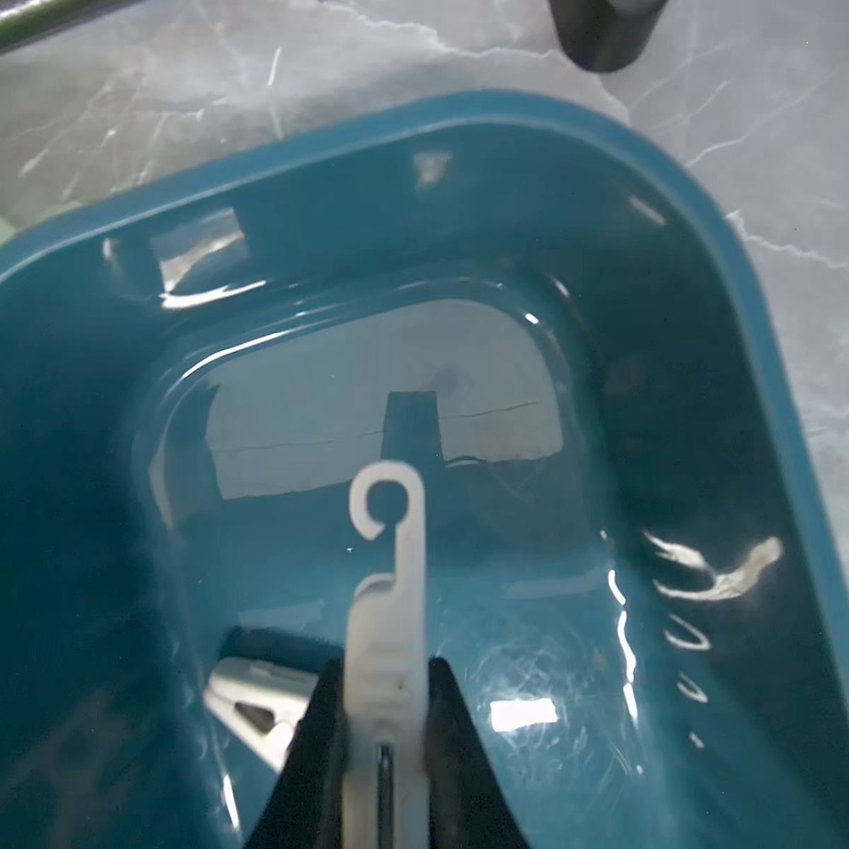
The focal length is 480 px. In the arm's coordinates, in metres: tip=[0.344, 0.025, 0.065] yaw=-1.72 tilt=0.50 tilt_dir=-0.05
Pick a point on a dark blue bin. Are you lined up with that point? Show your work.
Dark blue bin: pixel (31, 455)
Going straight down, the gripper lands at: (391, 686)
Error right in the picture ≈ -0.086 m
Error up in the picture ≈ 0.042 m
Picture right, in the arm's axes = (cos(yaw), sin(yaw)) = (cos(-1.72), sin(-1.72)) = (-0.149, -0.989)
Picture up, in the arm's axes = (-sin(yaw), cos(yaw)) = (0.989, -0.149)
Move = error right × picture right + error up × picture up = -0.086 × (-0.149, -0.989) + 0.042 × (0.989, -0.149) = (0.054, 0.079) m
New position = tip + move = (0.344, 0.025) + (0.054, 0.079) = (0.398, 0.104) m
Length of the move = √(0.054² + 0.079²) = 0.096 m
Lined up (within 0.02 m)? 0.096 ≥ 0.02, so no
